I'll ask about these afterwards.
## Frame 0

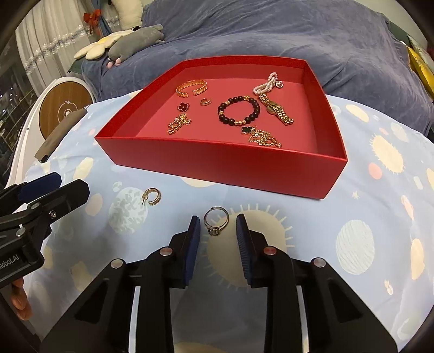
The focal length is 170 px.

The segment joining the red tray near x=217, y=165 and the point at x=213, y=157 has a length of 0.9 cm.
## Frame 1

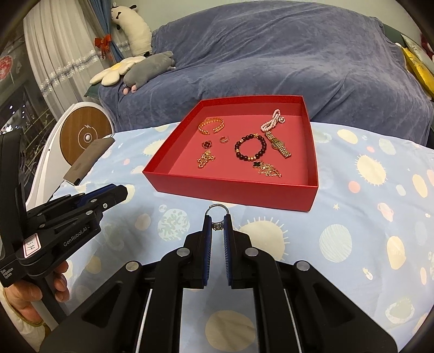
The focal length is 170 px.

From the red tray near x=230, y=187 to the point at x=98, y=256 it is 24.7 cm.
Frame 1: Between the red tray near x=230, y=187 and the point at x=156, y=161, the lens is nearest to the red tray near x=230, y=187.
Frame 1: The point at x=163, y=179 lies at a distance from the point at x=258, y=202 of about 13.8 cm.
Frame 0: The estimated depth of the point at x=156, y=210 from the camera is 14.3 cm.
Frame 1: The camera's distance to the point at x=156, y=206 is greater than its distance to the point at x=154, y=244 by 4.4 cm.
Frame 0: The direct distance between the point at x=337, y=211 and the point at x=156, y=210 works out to 16.2 cm.
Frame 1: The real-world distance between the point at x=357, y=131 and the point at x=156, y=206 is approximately 41.8 cm.
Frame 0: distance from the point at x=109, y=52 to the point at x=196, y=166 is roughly 124.3 cm
